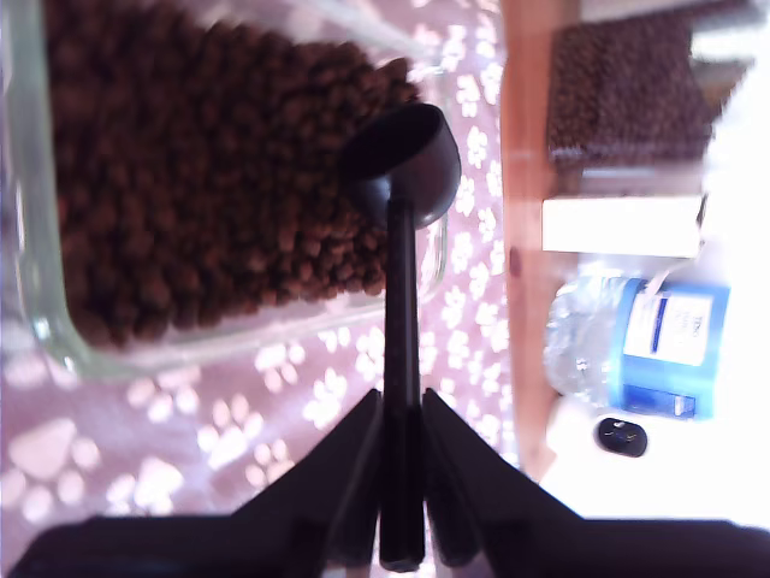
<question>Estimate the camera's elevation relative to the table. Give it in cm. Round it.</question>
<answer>The camera is 19 cm above the table.</answer>
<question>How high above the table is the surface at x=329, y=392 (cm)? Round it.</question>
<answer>Measured up from the table, the surface at x=329, y=392 is at 0 cm.</answer>
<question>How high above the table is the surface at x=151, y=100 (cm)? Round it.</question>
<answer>The surface at x=151, y=100 is 3 cm above the table.</answer>
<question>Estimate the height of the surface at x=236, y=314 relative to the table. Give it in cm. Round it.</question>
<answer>Relative to the table, the height of the surface at x=236, y=314 is 5 cm.</answer>
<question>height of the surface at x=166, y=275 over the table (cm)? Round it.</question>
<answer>Relative to the table, the height of the surface at x=166, y=275 is 5 cm.</answer>
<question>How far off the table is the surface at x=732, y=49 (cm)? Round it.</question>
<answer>Relative to the table, the height of the surface at x=732, y=49 is 15 cm.</answer>
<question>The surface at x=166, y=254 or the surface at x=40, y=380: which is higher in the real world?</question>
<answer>Of the surface at x=166, y=254 and the surface at x=40, y=380, the surface at x=166, y=254 is higher.</answer>
